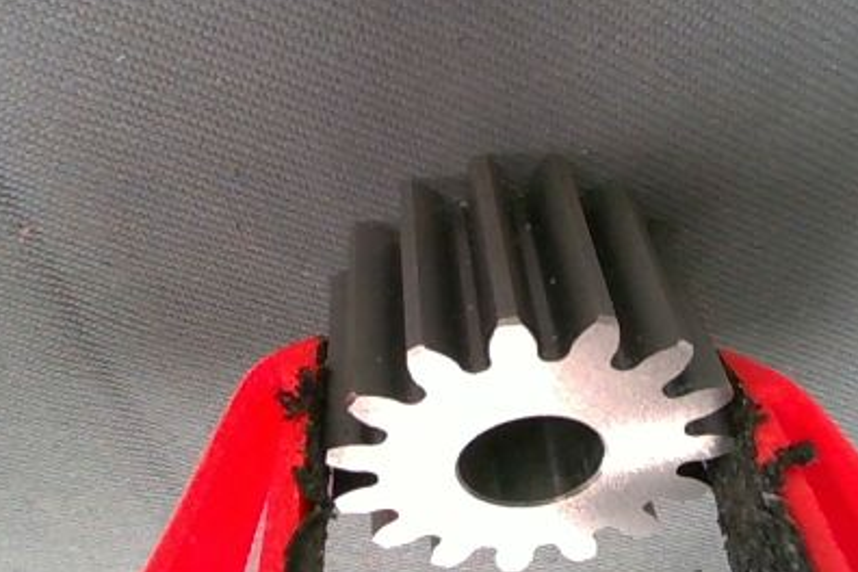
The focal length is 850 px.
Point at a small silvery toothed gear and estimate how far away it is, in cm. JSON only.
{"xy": [527, 388], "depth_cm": 7.7}
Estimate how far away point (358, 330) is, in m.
0.083
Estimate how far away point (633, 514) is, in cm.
9.2
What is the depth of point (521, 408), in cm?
7.9
